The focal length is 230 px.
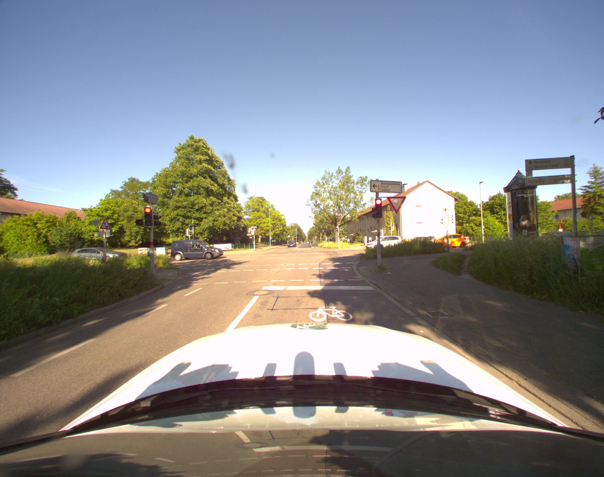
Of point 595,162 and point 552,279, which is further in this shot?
point 595,162

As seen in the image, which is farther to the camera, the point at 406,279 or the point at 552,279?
the point at 406,279

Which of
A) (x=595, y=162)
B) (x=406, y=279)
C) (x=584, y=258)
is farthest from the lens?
(x=595, y=162)

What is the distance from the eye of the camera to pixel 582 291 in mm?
4217

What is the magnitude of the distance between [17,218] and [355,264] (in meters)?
56.1

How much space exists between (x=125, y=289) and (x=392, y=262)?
1064 centimetres

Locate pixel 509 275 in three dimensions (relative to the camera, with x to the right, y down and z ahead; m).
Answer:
(5.27, 0.97, 5.88)

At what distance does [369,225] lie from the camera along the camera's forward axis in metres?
52.0

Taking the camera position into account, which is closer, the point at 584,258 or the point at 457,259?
the point at 584,258

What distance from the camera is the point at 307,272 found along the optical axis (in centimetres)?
989

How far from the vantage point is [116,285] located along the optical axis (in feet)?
19.9

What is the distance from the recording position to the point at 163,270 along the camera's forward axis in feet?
41.3

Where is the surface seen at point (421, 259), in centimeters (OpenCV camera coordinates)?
(575, 109, 1131)

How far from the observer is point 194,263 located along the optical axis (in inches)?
640

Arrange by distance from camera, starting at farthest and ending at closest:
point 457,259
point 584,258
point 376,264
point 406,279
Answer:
point 376,264 > point 457,259 > point 406,279 > point 584,258

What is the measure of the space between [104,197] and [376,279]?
4891 cm

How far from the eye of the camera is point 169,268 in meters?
13.4

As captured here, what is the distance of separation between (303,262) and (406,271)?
666cm

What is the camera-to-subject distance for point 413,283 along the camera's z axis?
692 cm

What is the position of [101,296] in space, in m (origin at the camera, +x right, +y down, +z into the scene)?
(-5.05, 1.44, 5.57)

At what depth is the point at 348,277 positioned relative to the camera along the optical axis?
28.3 ft

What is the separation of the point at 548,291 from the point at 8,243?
50711mm

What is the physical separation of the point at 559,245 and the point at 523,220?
43.2 feet
